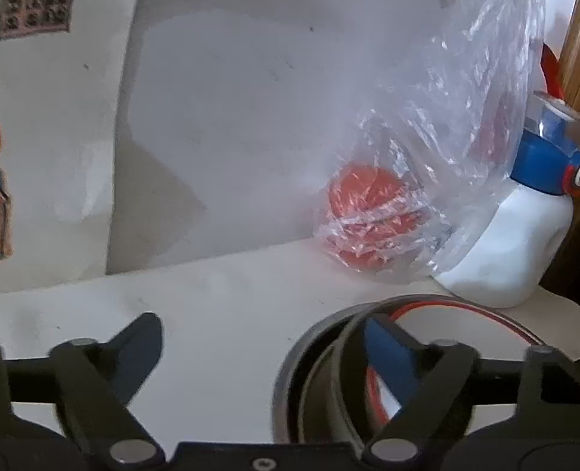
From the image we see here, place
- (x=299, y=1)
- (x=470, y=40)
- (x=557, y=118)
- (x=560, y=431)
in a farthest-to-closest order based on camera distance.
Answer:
1. (x=557, y=118)
2. (x=299, y=1)
3. (x=470, y=40)
4. (x=560, y=431)

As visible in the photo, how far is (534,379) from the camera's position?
80 mm

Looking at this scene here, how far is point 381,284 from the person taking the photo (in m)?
0.318

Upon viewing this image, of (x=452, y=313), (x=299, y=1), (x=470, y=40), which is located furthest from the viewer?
(x=299, y=1)

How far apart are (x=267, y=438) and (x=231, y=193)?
15.8cm

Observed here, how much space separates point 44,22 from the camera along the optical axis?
0.166 metres

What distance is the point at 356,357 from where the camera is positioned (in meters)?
0.179

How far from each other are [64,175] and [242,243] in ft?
0.449

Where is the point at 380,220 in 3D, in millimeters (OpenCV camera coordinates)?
(59, -9, 291)

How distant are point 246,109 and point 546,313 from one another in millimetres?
289

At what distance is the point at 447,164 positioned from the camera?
0.817ft

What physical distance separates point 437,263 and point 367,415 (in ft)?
0.581

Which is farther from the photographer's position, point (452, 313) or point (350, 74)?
point (350, 74)

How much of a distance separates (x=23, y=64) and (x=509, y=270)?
1.082ft

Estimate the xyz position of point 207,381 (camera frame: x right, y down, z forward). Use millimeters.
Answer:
(-41, 75, 217)

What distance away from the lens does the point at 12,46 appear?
16.3cm

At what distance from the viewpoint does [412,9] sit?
0.943 feet

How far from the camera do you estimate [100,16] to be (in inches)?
7.09

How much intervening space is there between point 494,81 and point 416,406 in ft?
0.671

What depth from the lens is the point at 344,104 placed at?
0.992ft

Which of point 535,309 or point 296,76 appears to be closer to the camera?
point 296,76

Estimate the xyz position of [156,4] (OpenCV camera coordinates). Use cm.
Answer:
(-6.5, -11.5, 19.4)
